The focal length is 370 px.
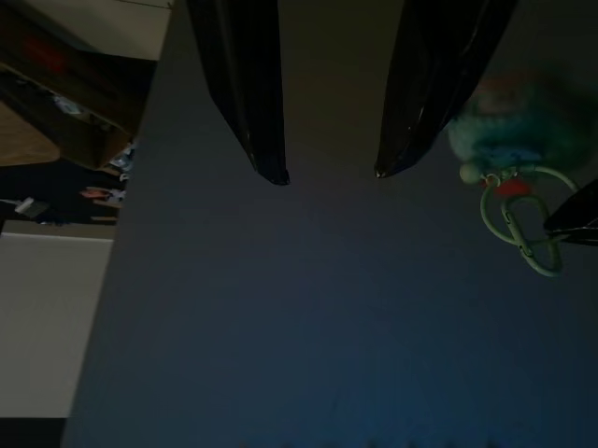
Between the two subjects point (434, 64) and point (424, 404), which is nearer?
point (434, 64)

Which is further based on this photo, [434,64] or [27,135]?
[27,135]

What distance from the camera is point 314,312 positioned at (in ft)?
1.316

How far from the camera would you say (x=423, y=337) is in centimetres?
41.0

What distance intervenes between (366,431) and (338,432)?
2.8 cm

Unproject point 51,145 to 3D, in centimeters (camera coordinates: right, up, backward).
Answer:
(-23.0, 7.6, -34.1)

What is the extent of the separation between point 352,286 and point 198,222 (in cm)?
18.7

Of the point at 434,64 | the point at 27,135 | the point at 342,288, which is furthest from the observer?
the point at 342,288

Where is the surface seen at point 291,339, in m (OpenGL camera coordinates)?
(-0.012, -0.114, -0.385)

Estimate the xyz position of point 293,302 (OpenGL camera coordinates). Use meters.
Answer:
(-0.010, -0.080, -0.401)

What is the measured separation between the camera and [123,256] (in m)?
0.393

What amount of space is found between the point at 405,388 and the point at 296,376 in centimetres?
11.2

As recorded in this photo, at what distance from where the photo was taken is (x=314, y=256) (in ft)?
1.403

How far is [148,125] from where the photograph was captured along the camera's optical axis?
0.466 m

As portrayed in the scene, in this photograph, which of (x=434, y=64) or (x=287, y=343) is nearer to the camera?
(x=434, y=64)

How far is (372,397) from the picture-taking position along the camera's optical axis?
374 millimetres

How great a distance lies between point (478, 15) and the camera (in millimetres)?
63

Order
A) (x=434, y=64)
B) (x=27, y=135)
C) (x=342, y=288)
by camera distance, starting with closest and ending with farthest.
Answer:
1. (x=434, y=64)
2. (x=27, y=135)
3. (x=342, y=288)

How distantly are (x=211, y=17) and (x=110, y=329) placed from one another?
14.41 inches

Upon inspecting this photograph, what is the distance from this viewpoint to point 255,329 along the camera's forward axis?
38.3 cm

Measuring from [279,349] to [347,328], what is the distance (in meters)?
0.075

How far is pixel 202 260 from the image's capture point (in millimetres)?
404
